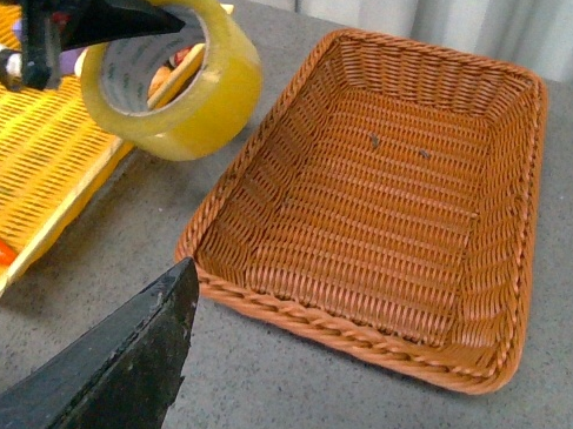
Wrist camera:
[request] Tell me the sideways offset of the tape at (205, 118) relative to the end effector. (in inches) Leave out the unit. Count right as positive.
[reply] -3.8
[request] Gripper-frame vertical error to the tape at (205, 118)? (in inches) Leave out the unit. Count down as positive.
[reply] 2.0
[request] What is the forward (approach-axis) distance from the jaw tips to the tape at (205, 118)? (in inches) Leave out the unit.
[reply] 7.5
